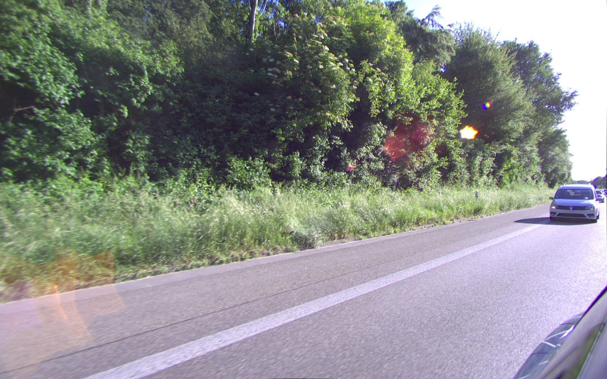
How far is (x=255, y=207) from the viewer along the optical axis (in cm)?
849

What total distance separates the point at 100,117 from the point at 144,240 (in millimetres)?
4718

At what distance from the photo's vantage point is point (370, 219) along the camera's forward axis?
1043 cm

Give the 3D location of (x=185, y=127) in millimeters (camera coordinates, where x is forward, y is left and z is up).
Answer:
(10398, 3792, 1854)

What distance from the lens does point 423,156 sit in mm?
21488

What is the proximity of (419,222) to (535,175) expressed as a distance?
57.1 m

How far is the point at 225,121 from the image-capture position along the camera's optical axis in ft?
36.7

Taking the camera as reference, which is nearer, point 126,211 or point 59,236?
point 59,236

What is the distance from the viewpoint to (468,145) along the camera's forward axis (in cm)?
2767

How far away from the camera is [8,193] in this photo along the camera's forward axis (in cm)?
679

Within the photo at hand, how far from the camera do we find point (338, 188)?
46.1ft

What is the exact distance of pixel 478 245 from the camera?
8.34 meters

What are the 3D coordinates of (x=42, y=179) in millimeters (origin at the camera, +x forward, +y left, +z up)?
(7801, 6386, 142)

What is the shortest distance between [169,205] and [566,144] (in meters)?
89.8

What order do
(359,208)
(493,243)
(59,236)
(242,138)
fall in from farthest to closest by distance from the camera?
1. (242,138)
2. (359,208)
3. (493,243)
4. (59,236)

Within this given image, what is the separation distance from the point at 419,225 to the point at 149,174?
9.97m

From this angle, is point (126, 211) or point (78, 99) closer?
point (126, 211)

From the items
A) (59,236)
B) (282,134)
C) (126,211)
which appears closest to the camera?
(59,236)

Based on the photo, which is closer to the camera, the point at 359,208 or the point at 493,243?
the point at 493,243

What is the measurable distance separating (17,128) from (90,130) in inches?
68.8

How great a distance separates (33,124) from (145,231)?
4.78 metres

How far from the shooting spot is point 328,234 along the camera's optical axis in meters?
8.74

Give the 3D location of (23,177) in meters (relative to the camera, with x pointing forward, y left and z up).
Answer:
(7.87, 6.93, 0.21)
